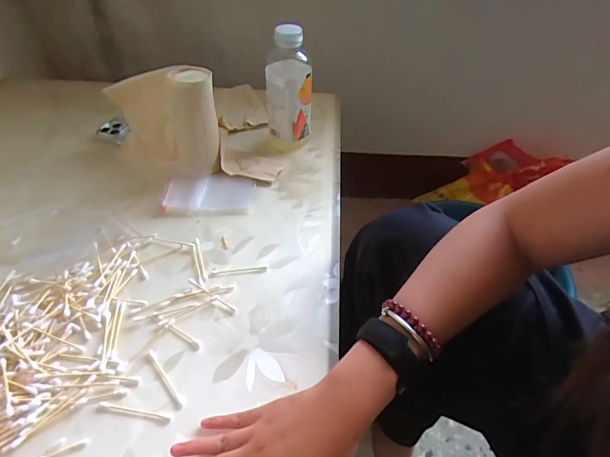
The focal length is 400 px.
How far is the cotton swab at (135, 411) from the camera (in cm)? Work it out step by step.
Edge pixels: (98, 405), (171, 418)
True span: about 6.8 cm
Apparent span = sqrt((171 - 98)^2 + (418 - 405)^2) = 74 px
Depth = focal length * true span / apparent span = 400 * 6.8 / 74 = 36.8 cm
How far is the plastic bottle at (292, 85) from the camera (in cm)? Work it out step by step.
Edge pixels: (288, 23), (288, 145)
True span: about 17.9 cm
Apparent span = 145 - 23 = 122 px
Depth = focal length * true span / apparent span = 400 * 17.9 / 122 = 58.7 cm
